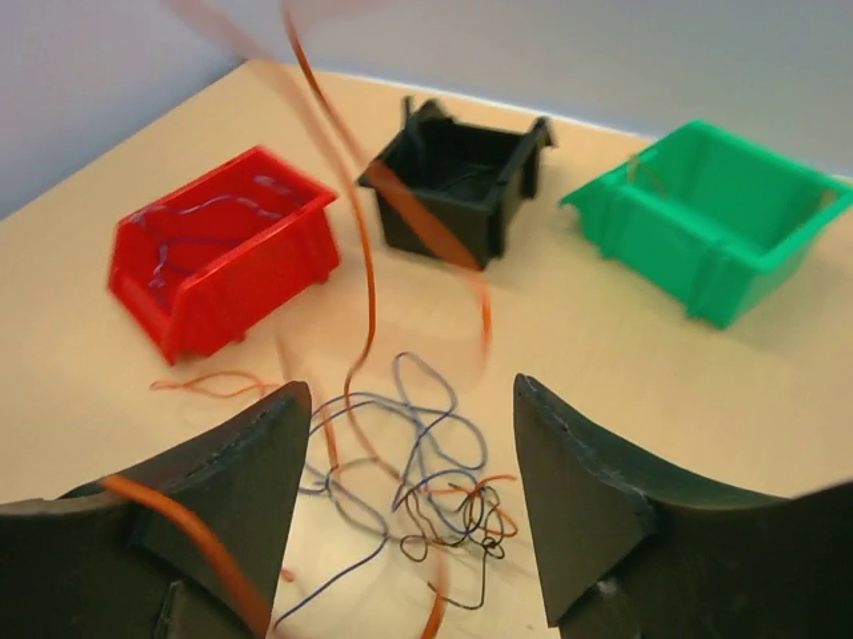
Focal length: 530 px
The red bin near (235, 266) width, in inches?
5.2 in.
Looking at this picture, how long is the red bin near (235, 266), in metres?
0.193 m.
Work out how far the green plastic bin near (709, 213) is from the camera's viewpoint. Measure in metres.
0.468 m.
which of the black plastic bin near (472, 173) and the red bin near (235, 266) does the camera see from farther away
The black plastic bin.
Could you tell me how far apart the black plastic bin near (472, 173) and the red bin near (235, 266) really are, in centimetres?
27.1 cm.
